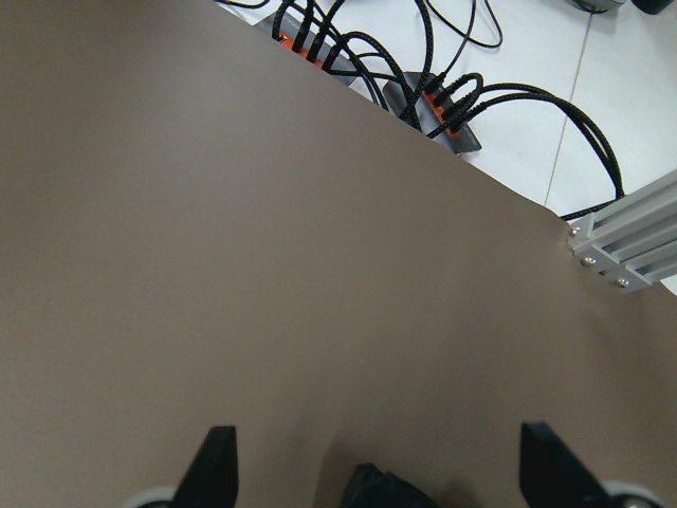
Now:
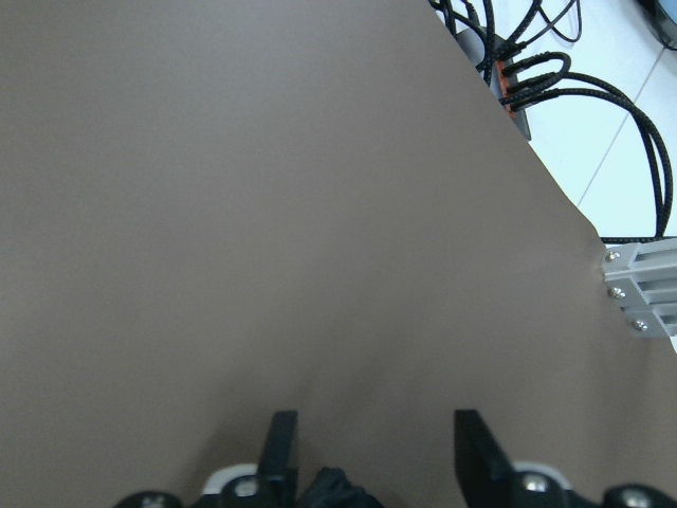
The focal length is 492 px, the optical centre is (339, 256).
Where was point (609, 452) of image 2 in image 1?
[634, 406]
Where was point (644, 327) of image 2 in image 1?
[626, 283]
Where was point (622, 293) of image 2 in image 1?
[593, 261]
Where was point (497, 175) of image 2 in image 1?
[441, 202]
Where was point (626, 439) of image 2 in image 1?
[647, 388]
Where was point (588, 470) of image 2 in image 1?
[617, 430]
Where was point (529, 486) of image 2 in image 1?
on the gripper
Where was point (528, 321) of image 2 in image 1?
[513, 317]
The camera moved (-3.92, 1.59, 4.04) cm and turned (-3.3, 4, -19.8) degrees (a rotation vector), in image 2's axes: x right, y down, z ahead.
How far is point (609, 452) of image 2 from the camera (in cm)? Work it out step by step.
In image 1: (634, 406)
Lens distortion: small
Corrected for the turn = (634, 406) rotated by (3.3, -4, 19.8) degrees = (526, 451)
Shift in x = 526 − 609 = -83 px
Pixels from centre = 526 − 339 = 187 px
Depth = (focal length × move right − pixels from centre × move ahead) / shift = (492 × (-3.92) − 187 × 4.04) / (-83) = (-1928.64 − 755.48) / (-83) = -2684.12 / (-83) = 32.3 cm
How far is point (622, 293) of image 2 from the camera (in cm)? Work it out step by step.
In image 1: (593, 261)
Lens distortion: small
Corrected for the turn = (593, 261) rotated by (3.3, -4, 19.8) degrees = (540, 310)
Shift in x = 540 − 622 = -82 px
Pixels from centre = 540 − 339 = 201 px
Depth = (focal length × move right − pixels from centre × move ahead) / shift = (492 × (-3.92) − 201 × 4.04) / (-82) = (-1928.64 − 812.04) / (-82) = -2740.68 / (-82) = 33.4 cm
